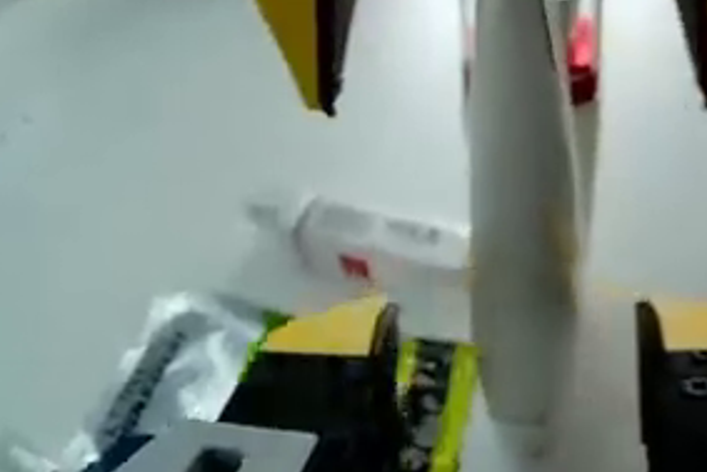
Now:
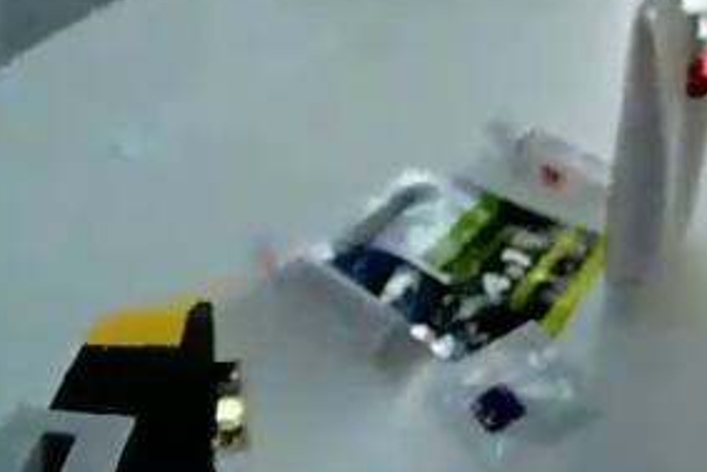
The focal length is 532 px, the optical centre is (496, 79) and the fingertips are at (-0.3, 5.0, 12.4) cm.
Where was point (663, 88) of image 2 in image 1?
[558, 70]
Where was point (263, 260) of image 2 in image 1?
out of view
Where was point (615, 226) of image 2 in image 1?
[495, 313]
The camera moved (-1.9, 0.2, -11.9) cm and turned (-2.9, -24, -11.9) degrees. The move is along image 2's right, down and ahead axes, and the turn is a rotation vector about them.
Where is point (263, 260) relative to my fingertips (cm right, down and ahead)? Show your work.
Same point in image 1: out of view, so can't triangulate
Depth ≈ 31.6 cm
Right of the camera ≈ -15.6 cm
Down from the camera ≈ 12.2 cm
From the fingertips = (right, down, depth) - fingertips = (-15.6, 12.2, 31.6) - (-0.3, 5.0, 12.4) = (-15.3, 7.2, 19.2) cm
Would the fingertips close on that exact spot? no
